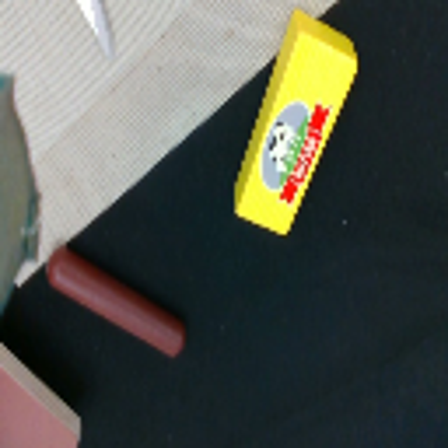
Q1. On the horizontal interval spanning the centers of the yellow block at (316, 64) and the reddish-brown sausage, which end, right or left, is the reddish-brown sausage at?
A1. Left.

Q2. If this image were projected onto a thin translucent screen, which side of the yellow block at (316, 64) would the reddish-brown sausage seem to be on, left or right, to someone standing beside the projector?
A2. Left.

